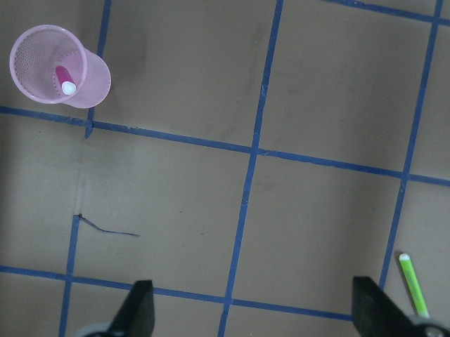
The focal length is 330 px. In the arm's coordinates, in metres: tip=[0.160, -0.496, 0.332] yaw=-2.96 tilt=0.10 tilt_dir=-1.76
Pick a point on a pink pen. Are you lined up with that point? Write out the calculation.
Pink pen: at (67, 86)
Going straight down, the gripper lands at: (227, 202)
Gap right in the image ≈ -0.180 m
Gap up in the image ≈ 0.151 m
Image right, in the arm's axes = (cos(yaw), sin(yaw)) = (cos(-2.96), sin(-2.96)) = (-0.984, -0.181)
Image up, in the arm's axes = (-sin(yaw), cos(yaw)) = (0.181, -0.984)
Move = gap right × image right + gap up × image up = -0.180 × (-0.984, -0.181) + 0.151 × (0.181, -0.984) = (0.204, -0.116) m
Target = tip + move = (0.160, -0.496) + (0.204, -0.116) = (0.364, -0.612) m
Distance to move = √(0.204² + (-0.116)²) = 0.235 m
Lined up (within 0.02 m)? 0.235 ≥ 0.02, so no
